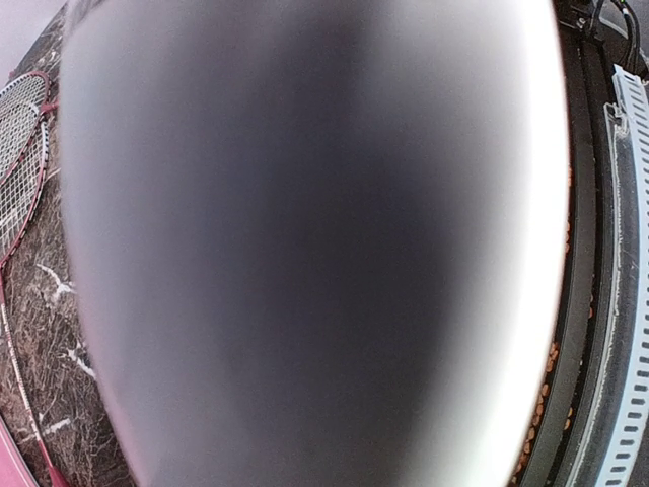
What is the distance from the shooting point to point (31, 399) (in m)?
0.220

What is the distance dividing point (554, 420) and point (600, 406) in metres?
0.041

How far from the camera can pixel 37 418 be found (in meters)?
0.214

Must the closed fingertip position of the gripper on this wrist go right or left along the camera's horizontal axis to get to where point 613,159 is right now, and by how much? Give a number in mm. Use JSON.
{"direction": "right", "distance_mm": 250}

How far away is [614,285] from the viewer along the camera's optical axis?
0.192 metres

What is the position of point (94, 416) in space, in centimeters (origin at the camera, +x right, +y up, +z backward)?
(-17.3, -13.4, -21.2)

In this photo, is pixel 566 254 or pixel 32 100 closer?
pixel 566 254

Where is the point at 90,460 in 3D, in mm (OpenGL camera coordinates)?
(-181, -173, -202)

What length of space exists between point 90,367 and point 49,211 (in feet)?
0.512

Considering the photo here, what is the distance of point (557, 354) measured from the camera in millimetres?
191

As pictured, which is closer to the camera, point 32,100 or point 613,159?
point 613,159

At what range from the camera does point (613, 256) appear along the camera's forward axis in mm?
198

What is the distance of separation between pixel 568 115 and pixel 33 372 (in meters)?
0.522

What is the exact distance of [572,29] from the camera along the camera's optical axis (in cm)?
25.3

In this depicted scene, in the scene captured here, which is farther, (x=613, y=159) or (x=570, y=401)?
(x=613, y=159)

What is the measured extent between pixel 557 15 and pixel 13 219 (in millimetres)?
620

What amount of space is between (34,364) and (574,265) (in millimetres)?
447

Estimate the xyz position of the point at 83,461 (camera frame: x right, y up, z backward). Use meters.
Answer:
(-0.190, -0.177, -0.202)

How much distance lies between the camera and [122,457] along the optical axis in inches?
7.95

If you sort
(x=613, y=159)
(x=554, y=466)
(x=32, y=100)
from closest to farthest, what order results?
(x=554, y=466) < (x=613, y=159) < (x=32, y=100)

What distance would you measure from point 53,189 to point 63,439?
23.2 centimetres

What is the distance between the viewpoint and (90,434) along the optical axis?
0.208m

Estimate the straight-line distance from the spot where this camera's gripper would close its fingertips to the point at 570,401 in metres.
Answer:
0.202

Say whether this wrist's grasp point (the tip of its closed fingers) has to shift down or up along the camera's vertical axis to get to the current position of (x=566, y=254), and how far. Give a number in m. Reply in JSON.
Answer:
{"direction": "up", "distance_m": 0.047}

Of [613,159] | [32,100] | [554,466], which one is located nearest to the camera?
[554,466]

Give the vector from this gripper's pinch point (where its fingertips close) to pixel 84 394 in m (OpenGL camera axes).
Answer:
(-0.186, -0.064, -0.124)

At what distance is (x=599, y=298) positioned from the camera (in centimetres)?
19.4
